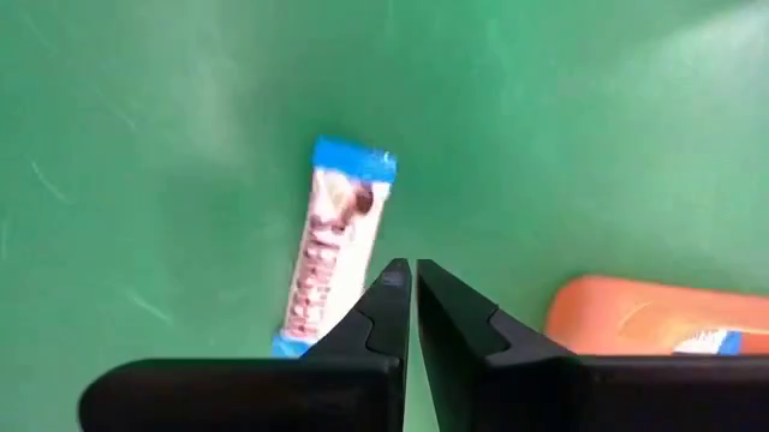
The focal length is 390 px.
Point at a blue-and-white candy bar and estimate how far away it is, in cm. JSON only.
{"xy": [331, 251], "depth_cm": 14.9}
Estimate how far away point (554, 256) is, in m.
0.178
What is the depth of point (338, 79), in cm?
14.9
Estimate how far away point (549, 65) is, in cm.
15.9
